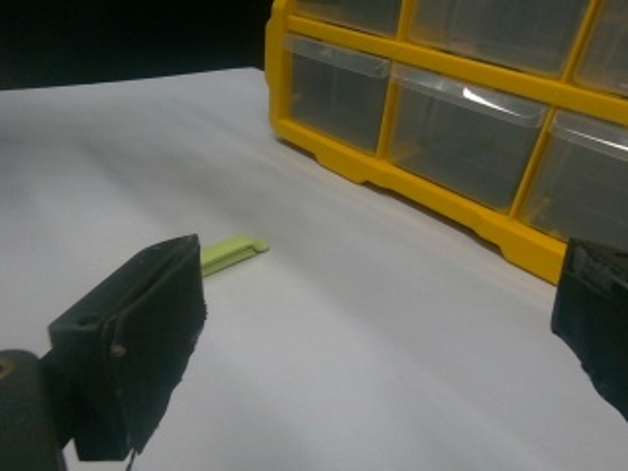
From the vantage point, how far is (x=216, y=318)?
23.2cm

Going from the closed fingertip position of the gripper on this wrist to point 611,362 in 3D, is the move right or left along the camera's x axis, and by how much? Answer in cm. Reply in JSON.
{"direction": "right", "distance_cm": 3.9}

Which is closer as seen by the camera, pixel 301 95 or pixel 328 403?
pixel 328 403

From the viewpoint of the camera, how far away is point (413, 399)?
0.645 feet

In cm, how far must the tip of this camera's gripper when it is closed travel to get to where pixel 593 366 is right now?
5.5

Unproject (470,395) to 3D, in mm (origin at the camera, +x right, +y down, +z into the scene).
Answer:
(75, 76, 199)

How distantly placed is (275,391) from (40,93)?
0.503 metres

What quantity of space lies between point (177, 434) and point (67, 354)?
0.430 ft

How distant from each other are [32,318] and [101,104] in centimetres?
35.0

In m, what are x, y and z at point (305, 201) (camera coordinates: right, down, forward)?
(-0.007, -0.028, 0.346)

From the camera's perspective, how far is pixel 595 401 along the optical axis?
0.200m

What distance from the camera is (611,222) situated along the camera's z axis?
0.822 feet

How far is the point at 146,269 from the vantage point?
0.081m

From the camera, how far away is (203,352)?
0.699 feet

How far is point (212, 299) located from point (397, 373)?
10.9 centimetres

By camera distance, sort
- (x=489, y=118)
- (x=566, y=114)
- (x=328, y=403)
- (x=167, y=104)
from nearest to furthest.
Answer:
(x=328, y=403)
(x=566, y=114)
(x=489, y=118)
(x=167, y=104)

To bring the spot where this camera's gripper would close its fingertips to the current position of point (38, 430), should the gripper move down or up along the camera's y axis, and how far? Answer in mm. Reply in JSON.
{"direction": "down", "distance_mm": 17}

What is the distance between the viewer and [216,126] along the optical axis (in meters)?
0.469

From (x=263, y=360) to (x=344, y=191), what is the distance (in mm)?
191

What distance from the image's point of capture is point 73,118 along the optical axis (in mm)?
457

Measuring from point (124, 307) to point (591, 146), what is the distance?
10.09 inches

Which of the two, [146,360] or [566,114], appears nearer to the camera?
[146,360]

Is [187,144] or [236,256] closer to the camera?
[236,256]

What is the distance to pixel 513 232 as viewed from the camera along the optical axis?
0.284 meters

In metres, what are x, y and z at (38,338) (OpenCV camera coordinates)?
(-0.134, 0.050, 0.214)

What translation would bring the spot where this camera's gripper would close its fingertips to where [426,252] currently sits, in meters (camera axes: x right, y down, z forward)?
(0.065, 0.005, 0.186)

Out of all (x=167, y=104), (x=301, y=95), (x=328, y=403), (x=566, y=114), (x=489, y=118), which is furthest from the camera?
(x=167, y=104)
